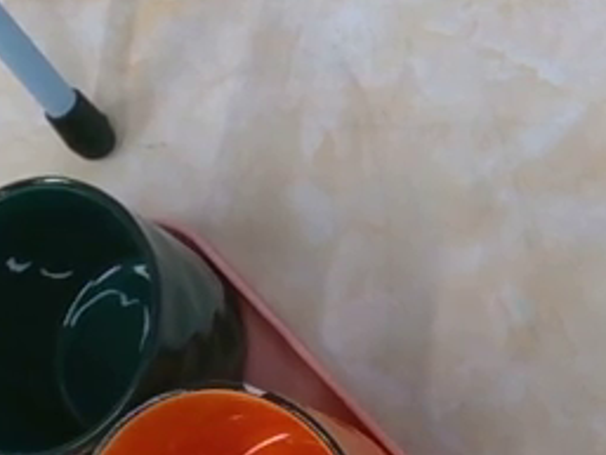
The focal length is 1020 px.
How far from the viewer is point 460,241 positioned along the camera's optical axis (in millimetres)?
362

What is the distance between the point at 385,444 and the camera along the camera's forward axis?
1.118ft

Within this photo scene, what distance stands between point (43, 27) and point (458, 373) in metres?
0.231

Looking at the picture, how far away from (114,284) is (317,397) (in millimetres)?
90

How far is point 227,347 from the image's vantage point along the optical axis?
344 millimetres

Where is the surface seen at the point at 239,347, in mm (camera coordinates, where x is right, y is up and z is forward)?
(-23, -43, 356)

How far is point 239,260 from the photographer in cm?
38.5

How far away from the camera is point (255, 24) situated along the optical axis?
0.410 meters

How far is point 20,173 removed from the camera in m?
0.427

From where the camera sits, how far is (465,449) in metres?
0.342

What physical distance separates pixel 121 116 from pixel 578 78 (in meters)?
0.175

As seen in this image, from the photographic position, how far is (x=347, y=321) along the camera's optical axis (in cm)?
36.6

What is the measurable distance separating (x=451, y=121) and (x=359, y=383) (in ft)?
0.322

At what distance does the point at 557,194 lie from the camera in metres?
0.357

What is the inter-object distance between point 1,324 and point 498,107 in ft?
0.622

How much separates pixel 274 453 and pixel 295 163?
0.110 m

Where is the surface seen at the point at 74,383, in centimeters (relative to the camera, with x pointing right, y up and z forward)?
(-8.8, -5.9, 38.0)

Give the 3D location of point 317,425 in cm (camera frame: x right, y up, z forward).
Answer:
(0.3, -5.3, 26.8)
